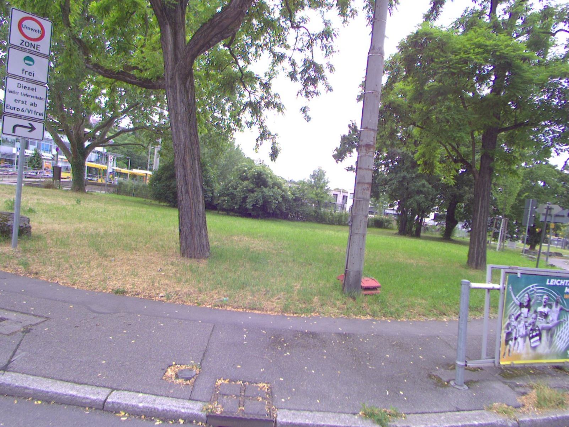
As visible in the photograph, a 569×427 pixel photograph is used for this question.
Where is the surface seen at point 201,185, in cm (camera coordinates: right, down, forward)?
(-166, -54, 702)

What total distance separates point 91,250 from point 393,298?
5658 mm

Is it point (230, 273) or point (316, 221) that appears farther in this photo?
point (316, 221)

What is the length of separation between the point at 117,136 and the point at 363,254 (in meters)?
23.5

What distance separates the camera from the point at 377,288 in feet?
19.0

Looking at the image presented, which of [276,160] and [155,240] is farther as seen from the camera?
[276,160]

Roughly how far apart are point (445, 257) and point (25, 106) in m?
13.2

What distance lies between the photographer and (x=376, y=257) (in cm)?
1070

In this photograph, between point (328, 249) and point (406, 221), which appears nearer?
point (328, 249)

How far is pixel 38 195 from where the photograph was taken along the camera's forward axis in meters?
17.9

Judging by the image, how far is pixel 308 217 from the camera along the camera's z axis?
95.7 feet

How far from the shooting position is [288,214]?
2805 cm

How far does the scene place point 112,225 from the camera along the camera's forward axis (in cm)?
1027

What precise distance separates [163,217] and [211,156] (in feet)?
40.1

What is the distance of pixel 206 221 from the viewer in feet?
23.7

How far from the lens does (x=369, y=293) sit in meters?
5.73

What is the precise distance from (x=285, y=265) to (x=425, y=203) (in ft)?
64.4

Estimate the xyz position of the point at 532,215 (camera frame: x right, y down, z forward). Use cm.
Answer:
(1622, 14, 2316)

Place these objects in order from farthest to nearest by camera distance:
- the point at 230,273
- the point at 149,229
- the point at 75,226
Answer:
the point at 149,229
the point at 75,226
the point at 230,273

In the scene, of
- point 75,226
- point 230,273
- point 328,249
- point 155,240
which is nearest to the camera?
point 230,273

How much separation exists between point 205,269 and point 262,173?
17.7 m

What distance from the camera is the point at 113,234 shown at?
343 inches

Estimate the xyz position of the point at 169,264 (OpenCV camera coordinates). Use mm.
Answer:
(-2127, 918, 6457)
